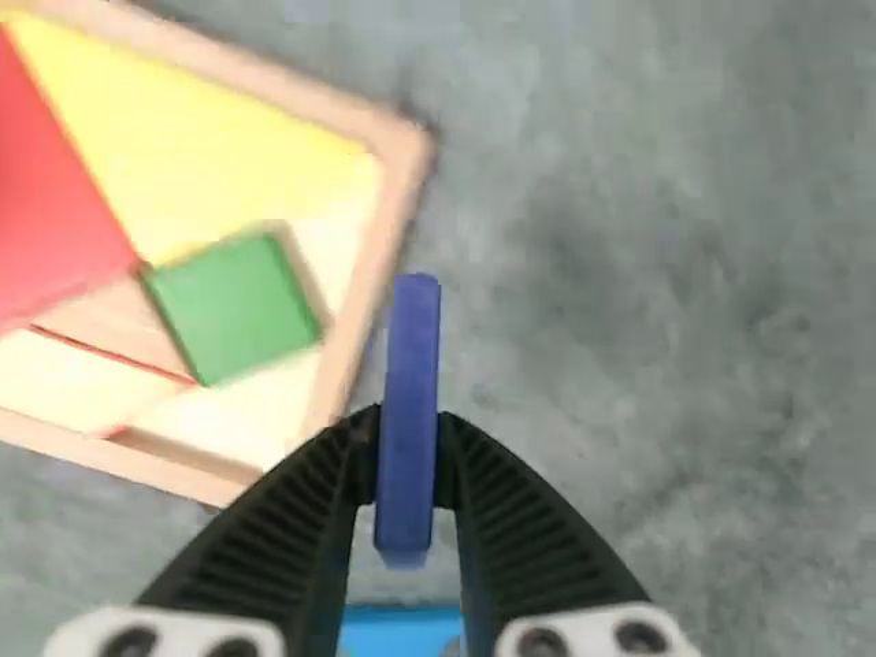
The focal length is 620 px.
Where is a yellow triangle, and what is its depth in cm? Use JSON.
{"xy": [196, 163], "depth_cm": 16.6}
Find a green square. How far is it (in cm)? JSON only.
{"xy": [233, 304], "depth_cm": 17.2}
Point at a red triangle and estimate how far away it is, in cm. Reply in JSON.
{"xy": [65, 245], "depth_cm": 16.9}
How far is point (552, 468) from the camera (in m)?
0.20
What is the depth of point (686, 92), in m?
0.18
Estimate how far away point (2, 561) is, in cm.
19.6
